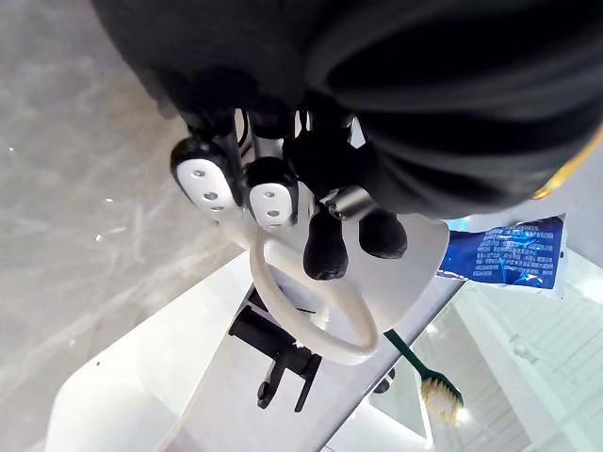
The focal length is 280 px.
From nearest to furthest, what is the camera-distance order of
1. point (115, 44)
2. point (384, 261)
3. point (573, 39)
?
point (573, 39) → point (115, 44) → point (384, 261)

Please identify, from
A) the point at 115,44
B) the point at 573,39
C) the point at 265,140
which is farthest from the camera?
the point at 265,140

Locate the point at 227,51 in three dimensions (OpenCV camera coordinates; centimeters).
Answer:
(-1.6, -3.6, 5.5)

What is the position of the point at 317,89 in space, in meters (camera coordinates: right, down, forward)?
(0.002, -0.033, 0.064)

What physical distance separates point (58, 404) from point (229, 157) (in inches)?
5.98

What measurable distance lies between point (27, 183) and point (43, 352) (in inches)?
2.97

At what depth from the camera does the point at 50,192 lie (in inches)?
3.02

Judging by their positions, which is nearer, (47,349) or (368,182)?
(368,182)

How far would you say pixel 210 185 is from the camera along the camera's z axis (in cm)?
9.3

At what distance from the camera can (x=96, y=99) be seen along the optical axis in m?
0.07

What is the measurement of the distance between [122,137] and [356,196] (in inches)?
2.99

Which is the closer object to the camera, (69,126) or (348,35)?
(348,35)

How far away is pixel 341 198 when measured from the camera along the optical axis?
0.10 meters

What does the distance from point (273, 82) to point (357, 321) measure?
0.12 m

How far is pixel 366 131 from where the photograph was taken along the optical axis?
0.06m

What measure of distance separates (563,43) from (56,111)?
0.10 metres

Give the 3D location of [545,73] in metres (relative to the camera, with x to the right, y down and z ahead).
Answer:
(0.033, -0.023, 0.039)

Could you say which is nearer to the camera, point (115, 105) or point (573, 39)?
point (573, 39)

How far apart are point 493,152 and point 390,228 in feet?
0.19

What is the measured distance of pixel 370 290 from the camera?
0.15m

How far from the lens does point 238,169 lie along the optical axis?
0.308 feet

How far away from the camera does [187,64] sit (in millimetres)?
59

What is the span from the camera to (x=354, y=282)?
0.481ft
